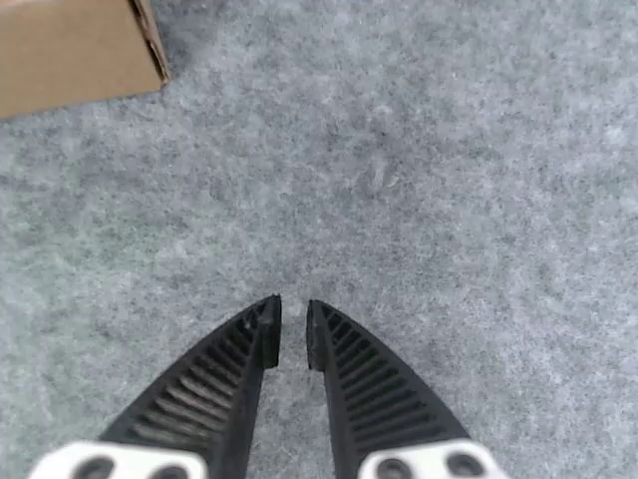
The distance from the camera to the point at column 378, row 175 comes out to 18 centimetres.
The distance between the lens and the point at column 391, row 221 is 18 centimetres.
The point at column 420, row 85 appears at a camera distance of 18 centimetres.
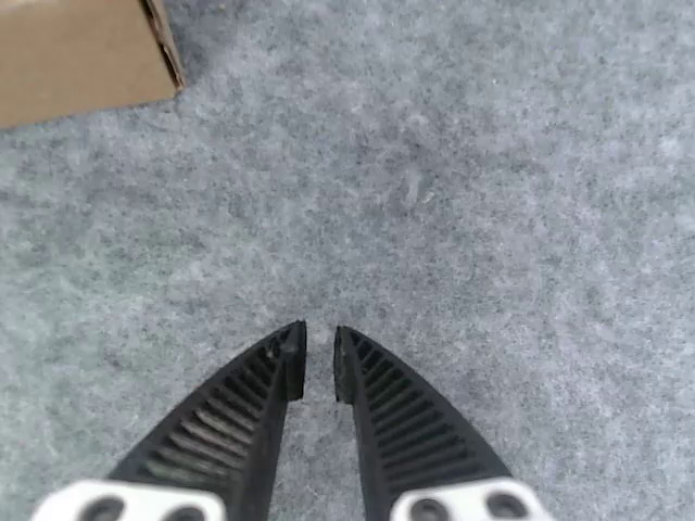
The distance from the camera to the point at column 121, row 392 comes out to 19 centimetres.
The distance between the lens and the point at column 496, row 42 is 22 centimetres.
The point at column 406, row 123 appears at a camera distance of 21 centimetres.
